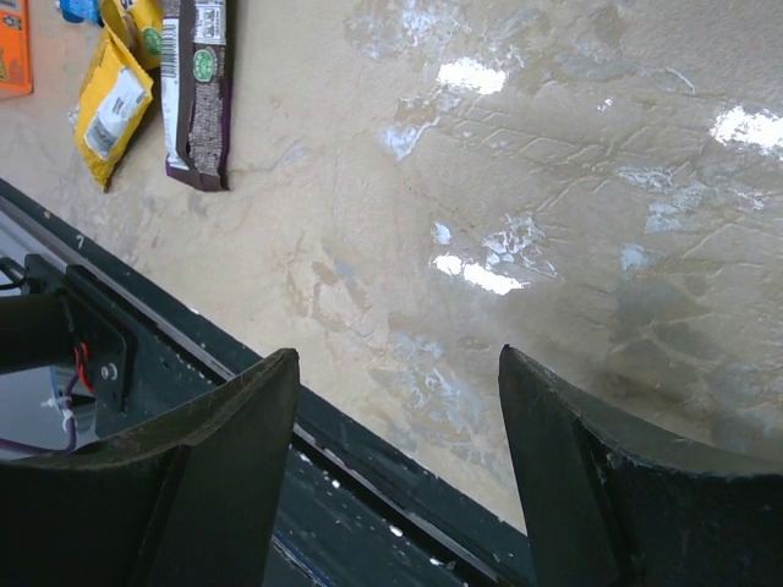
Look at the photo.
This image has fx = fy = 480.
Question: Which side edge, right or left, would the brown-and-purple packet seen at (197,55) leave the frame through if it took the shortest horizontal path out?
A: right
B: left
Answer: B

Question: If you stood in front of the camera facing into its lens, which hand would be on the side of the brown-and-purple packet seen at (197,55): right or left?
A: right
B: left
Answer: A

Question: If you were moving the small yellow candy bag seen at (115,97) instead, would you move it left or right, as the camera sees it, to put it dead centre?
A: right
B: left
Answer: A

